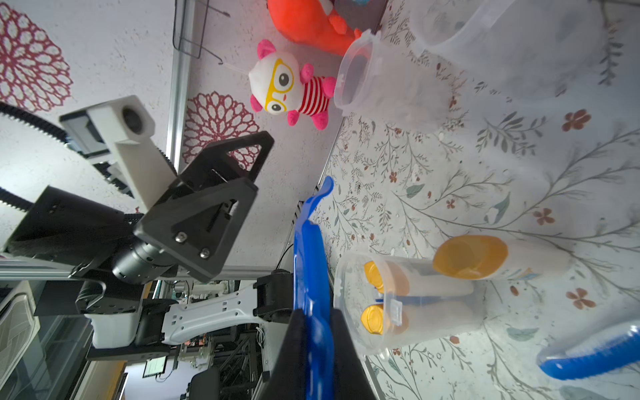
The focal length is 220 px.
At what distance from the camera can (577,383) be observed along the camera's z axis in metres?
0.168

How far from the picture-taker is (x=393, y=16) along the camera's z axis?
43.5 cm

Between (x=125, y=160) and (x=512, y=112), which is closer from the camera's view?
(x=125, y=160)

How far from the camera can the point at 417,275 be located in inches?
8.05

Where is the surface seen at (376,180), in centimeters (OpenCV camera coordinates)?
(11.0, -2.6, 41.3)

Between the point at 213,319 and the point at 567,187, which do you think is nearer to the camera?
the point at 567,187

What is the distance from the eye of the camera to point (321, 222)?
58.5 cm

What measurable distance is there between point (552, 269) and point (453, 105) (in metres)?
0.207

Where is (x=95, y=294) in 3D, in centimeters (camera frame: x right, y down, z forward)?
(-23.7, 9.9, 23.9)

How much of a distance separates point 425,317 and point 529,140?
189 mm

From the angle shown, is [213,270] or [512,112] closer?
[213,270]

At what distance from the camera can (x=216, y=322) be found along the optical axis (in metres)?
0.409

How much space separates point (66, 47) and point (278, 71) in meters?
0.397

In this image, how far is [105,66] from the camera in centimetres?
44.8

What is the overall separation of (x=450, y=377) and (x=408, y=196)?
0.692 ft

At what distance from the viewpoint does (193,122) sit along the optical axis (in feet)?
1.780

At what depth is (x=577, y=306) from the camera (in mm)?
174
